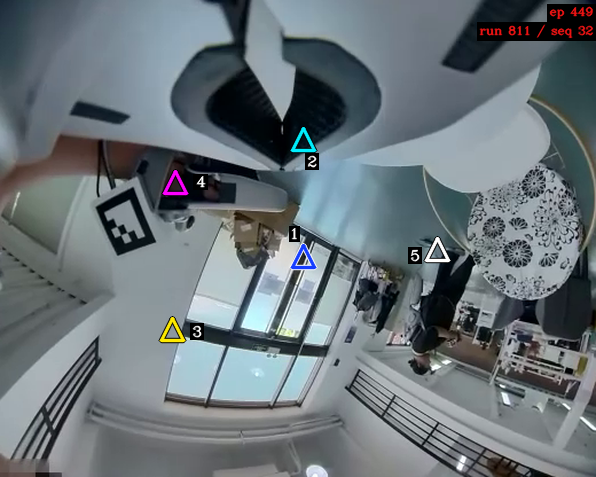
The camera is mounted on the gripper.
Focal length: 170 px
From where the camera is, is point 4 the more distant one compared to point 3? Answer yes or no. no
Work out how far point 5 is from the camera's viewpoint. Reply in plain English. Point 5 sits about 1.96 m away.
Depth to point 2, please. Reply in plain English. 0.07 m.
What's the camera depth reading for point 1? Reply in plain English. Depth: 3.45 m.
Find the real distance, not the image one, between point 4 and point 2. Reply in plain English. approx 0.14 m
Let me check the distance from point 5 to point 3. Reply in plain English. Best guess: 4.03 m.
